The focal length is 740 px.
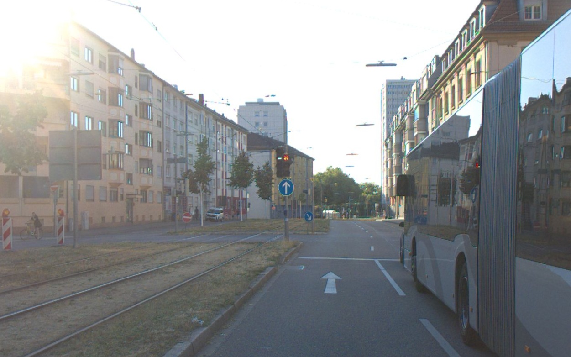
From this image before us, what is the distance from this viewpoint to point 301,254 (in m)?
25.3

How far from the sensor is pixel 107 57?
219 feet

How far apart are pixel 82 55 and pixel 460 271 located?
5589 cm

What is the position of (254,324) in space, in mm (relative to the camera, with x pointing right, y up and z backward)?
(-424, -1864, -9812)

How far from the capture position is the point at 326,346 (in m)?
8.29

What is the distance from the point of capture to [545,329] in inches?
210

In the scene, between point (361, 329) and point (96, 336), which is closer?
point (96, 336)

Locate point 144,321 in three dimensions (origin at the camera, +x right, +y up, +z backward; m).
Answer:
(-1.79, -1.72, -9.31)

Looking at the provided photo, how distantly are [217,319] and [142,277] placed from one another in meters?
7.37

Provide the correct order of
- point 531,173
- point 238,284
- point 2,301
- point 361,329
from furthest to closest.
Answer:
1. point 238,284
2. point 2,301
3. point 361,329
4. point 531,173

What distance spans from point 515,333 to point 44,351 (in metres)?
4.75

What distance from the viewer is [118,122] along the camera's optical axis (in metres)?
67.8

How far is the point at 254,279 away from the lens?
14.7 meters

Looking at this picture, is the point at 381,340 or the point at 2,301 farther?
the point at 2,301

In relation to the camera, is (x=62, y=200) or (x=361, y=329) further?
(x=62, y=200)

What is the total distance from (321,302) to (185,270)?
691 cm

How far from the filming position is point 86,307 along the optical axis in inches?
445

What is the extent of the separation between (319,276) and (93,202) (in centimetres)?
4860

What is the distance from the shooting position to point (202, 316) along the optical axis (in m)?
9.19

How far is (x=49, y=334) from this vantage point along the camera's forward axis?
8809mm

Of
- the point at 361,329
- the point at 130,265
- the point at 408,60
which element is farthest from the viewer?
the point at 408,60

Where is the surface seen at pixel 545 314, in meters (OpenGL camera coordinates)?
(1.89, -0.94, -5.30)

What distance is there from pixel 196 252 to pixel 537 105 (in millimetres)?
21161
